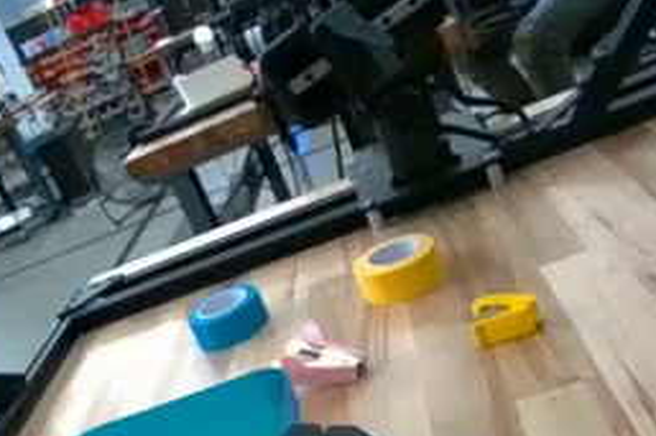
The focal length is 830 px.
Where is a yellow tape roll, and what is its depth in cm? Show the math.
Pixel: (394, 268)
Endpoints: (357, 283), (437, 257)
Span in the image = sqrt((437 - 357)^2 + (283 - 257)^2) = 84 px
Actual span ≈ 5.7 cm
Distance = focal length * actual span / span in the image = 830 * 5.7 / 84 = 56.3 cm
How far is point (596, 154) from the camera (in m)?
0.654
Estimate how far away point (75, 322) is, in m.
0.876
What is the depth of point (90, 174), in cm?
487.5
